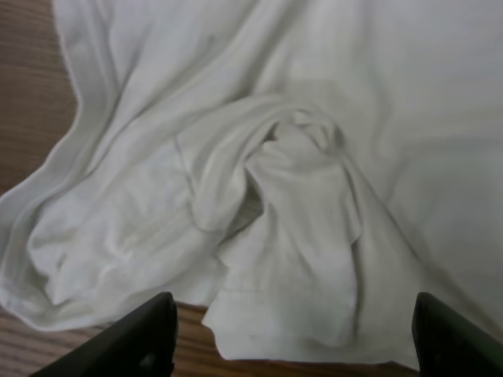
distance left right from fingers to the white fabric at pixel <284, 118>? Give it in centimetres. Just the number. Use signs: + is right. -0.7
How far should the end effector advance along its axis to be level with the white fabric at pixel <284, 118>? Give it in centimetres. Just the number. 11.1
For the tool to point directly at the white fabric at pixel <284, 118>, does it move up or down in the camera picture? up
